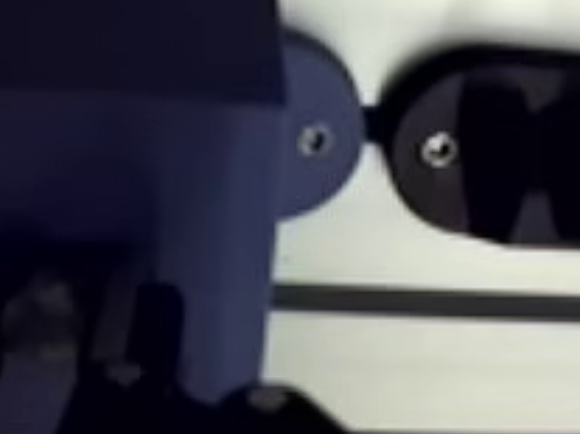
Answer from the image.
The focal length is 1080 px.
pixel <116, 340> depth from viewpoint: 6.2 in
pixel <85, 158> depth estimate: 6.6 in
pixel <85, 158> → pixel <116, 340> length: 1.2 in
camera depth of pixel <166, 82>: 6.6 in
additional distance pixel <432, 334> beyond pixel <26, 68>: 4.3 in
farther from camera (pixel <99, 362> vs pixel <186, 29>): pixel <186, 29>
